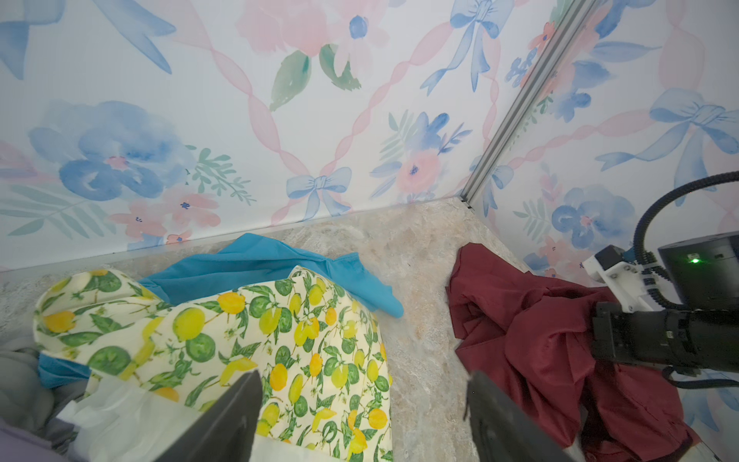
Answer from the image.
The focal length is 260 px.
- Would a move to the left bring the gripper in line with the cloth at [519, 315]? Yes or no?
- no
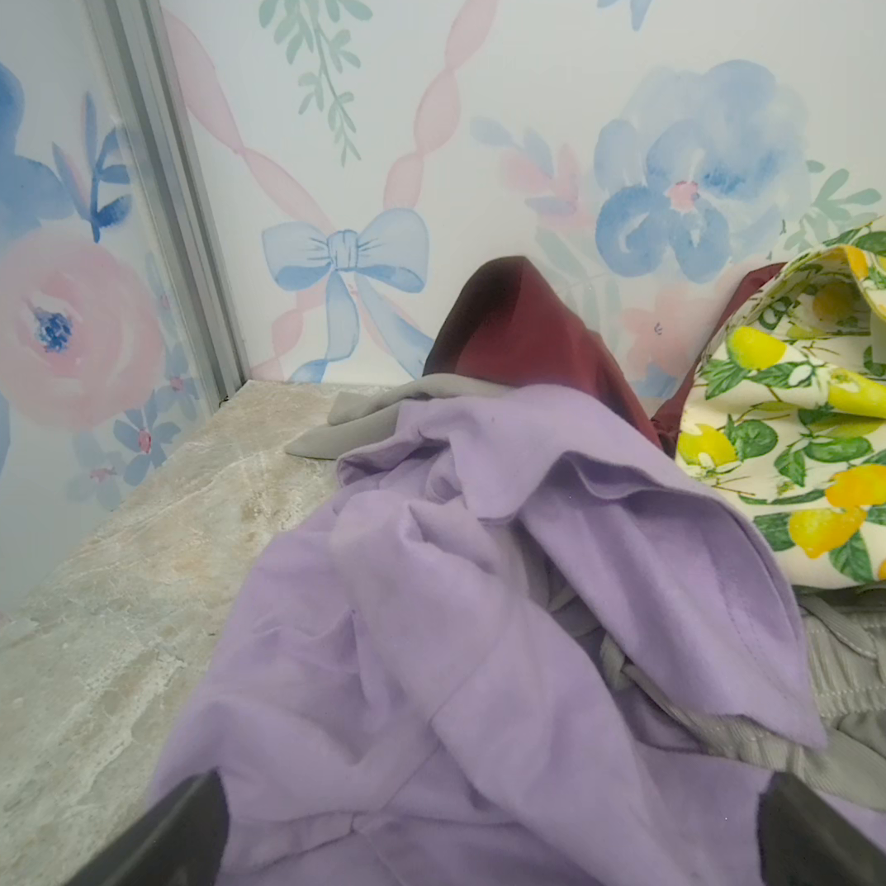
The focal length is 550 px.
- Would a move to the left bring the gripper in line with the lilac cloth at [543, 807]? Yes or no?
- no
